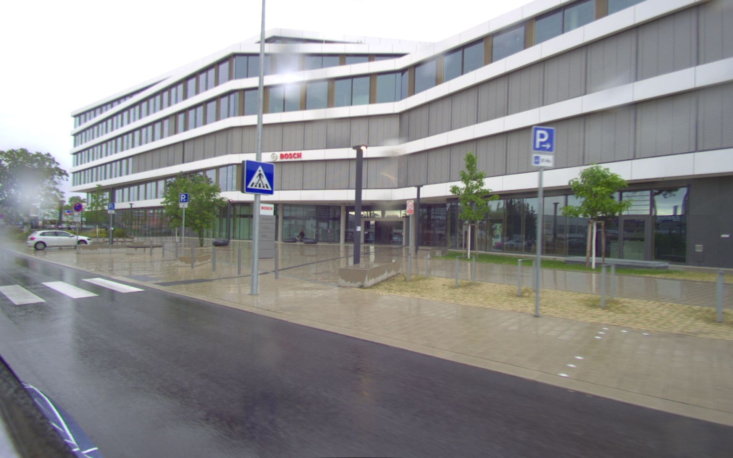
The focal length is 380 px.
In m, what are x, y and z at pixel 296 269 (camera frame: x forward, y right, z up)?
(14.90, -2.50, -1.60)

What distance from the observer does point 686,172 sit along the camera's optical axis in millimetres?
18930

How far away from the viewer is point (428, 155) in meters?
34.4

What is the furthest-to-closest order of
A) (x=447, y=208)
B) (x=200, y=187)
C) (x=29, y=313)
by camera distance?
(x=447, y=208), (x=200, y=187), (x=29, y=313)

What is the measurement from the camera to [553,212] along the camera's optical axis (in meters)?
6.48

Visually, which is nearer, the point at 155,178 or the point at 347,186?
the point at 347,186

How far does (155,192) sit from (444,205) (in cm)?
4527

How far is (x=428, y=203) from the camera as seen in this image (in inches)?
1573

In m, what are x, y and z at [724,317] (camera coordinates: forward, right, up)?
(6.13, 5.85, -1.41)

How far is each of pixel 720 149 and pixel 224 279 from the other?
22655 mm

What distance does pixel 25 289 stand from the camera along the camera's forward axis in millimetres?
10213

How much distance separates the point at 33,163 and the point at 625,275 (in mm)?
77970

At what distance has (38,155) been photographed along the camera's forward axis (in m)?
62.7

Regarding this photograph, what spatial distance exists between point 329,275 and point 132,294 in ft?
19.0

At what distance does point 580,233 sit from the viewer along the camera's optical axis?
622cm

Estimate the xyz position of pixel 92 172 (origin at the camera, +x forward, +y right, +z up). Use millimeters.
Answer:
(78262, -55021, 11007)

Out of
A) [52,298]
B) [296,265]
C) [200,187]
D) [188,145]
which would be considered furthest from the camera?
[188,145]

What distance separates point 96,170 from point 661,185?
3516 inches

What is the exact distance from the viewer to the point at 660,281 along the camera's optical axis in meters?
11.0

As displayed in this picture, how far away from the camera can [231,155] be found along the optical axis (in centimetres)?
4412

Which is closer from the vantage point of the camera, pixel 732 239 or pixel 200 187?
pixel 732 239

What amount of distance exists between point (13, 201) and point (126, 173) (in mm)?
15487

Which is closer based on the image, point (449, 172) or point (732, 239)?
point (732, 239)
